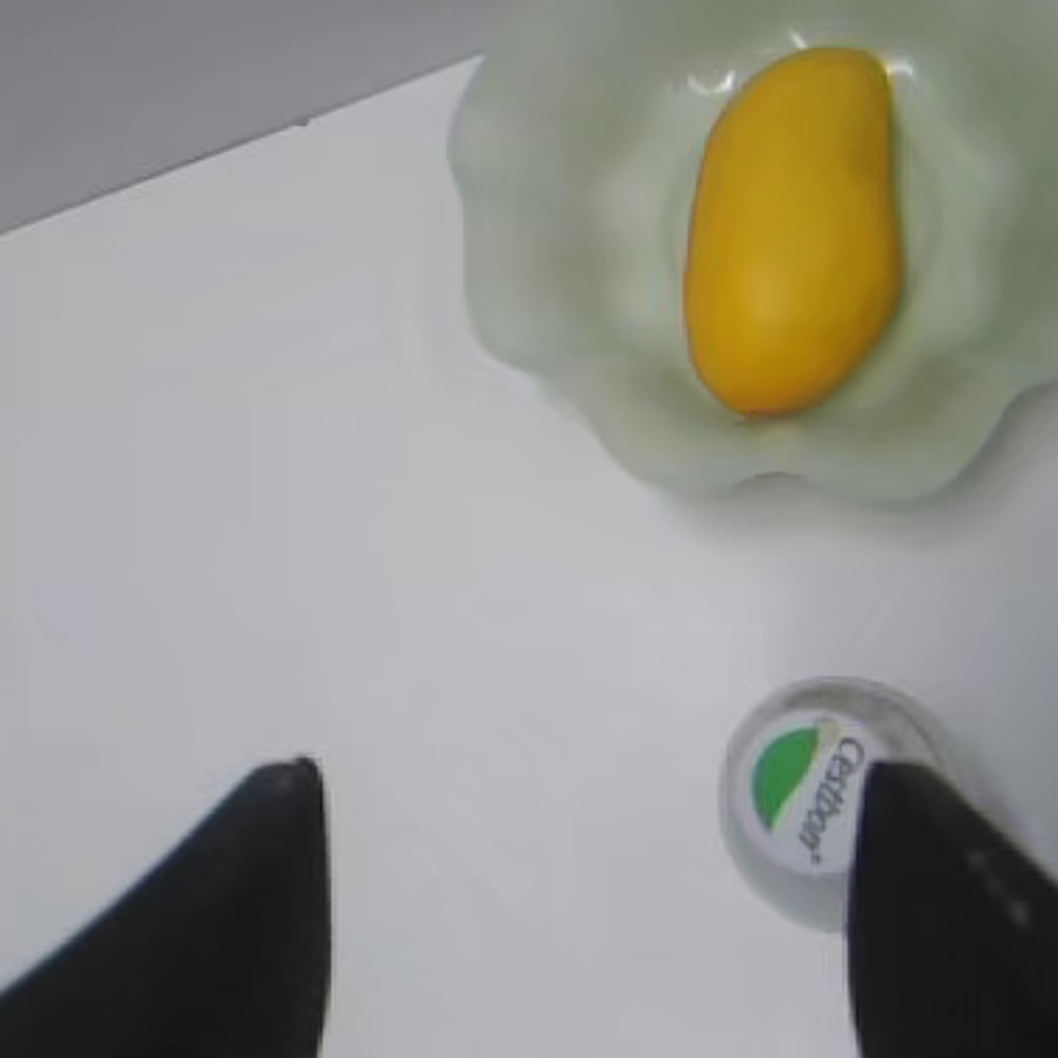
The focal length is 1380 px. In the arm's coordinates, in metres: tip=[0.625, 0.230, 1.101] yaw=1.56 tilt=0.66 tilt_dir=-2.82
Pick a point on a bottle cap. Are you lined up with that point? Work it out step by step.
Bottle cap: at (812, 798)
Going straight down, the gripper lands at: (761, 851)
Gap right in the image ≈ 0.010 m
Gap up in the image ≈ 0.010 m
Image right, in the arm's axes = (cos(yaw), sin(yaw)) = (cos(1.56), sin(1.56)) = (0.011, 1.000)
Image up, in the arm's axes = (-sin(yaw), cos(yaw)) = (-1.000, 0.011)
Move = gap right × image right + gap up × image up = 0.010 × (0.011, 1.000) + 0.010 × (-1.000, 0.011) = (-0.010, 0.010) m
Target = tip + move = (0.625, 0.230) + (-0.010, 0.010) = (0.615, 0.240) m
Distance to move = √((-0.010)² + 0.010²) = 0.014 m
Lined up (within 0.02 m)? 0.014 < 0.02, so yes
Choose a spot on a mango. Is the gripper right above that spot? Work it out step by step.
Mango: at (792, 217)
Going straight down, the gripper lands at: (761, 851)
Gap right in the image ≈ 0.002 m
Gap up in the image ≈ 0.184 m
Image right, in the arm's axes = (cos(yaw), sin(yaw)) = (cos(1.56), sin(1.56)) = (0.011, 1.000)
Image up, in the arm's axes = (-sin(yaw), cos(yaw)) = (-1.000, 0.011)
Move = gap right × image right + gap up × image up = 0.002 × (0.011, 1.000) + 0.184 × (-1.000, 0.011) = (-0.184, 0.004) m
Target = tip + move = (0.625, 0.230) + (-0.184, 0.004) = (0.441, 0.234) m
Distance to move = √((-0.184)² + 0.004²) = 0.184 m
Lined up (within 0.02 m)? 0.184 ≥ 0.02, so no
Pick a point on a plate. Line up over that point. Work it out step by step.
Plate: at (554, 181)
Going straight down, the gripper lands at: (761, 851)
Gap right in the image ≈ -0.077 m
Gap up in the image ≈ 0.216 m
Image right, in the arm's axes = (cos(yaw), sin(yaw)) = (cos(1.56), sin(1.56)) = (0.011, 1.000)
Image up, in the arm's axes = (-sin(yaw), cos(yaw)) = (-1.000, 0.011)
Move = gap right × image right + gap up × image up = -0.077 × (0.011, 1.000) + 0.216 × (-1.000, 0.011) = (-0.217, -0.075) m
Target = tip + move = (0.625, 0.230) + (-0.217, -0.075) = (0.408, 0.155) m
Distance to move = √((-0.217)² + (-0.075)²) = 0.230 m
Already lined up (within 0.02 m)? 0.230 ≥ 0.02, so no
